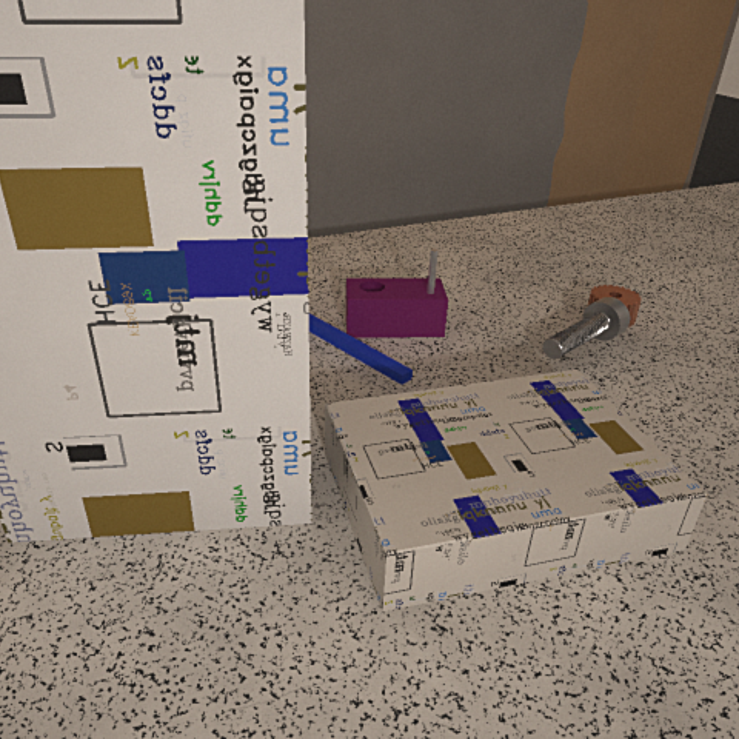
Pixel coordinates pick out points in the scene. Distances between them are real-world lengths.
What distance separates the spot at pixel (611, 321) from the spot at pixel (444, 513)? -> 0.269 metres
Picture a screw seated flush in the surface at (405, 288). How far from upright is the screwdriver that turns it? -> 0°
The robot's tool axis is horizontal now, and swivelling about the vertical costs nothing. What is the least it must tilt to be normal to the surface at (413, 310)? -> 0°
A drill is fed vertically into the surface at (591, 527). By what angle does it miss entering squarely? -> 90°
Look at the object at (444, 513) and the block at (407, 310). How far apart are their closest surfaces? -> 0.115 metres
